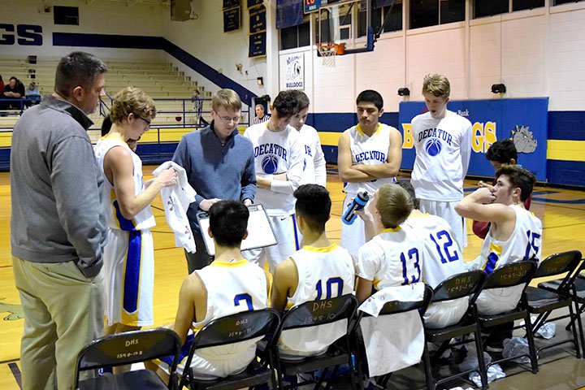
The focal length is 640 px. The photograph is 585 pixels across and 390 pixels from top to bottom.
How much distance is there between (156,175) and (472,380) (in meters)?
2.15

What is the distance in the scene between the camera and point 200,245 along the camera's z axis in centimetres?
414

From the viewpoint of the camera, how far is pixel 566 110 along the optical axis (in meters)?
12.2

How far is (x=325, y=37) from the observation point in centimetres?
1585

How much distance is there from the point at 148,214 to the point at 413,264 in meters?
1.43

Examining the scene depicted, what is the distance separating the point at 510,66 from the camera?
43.2 feet

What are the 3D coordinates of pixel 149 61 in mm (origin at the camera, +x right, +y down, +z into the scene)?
(-5754, -5393, 25719)

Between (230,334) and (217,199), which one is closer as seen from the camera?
(230,334)

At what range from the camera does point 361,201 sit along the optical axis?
3.78m

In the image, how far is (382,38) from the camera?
1634 cm

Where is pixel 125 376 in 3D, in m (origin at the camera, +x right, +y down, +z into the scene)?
(-0.72, 0.78, 2.74)

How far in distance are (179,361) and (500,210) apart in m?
2.06

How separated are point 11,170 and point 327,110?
16.1m

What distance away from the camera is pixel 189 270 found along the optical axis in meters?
4.32

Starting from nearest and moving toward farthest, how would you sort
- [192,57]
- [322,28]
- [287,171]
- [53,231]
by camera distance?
[53,231], [287,171], [322,28], [192,57]

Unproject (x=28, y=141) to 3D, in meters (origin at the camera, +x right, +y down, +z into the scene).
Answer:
(-1.08, -0.22, 2.59)

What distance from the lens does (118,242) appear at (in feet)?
10.9

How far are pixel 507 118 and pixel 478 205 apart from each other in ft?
33.2

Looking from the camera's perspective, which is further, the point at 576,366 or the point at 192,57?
the point at 192,57

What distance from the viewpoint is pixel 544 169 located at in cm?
1266

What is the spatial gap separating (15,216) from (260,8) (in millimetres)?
18320

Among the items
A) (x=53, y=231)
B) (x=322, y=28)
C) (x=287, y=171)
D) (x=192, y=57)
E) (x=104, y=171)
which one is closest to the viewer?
(x=53, y=231)

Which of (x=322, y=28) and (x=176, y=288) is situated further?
(x=322, y=28)
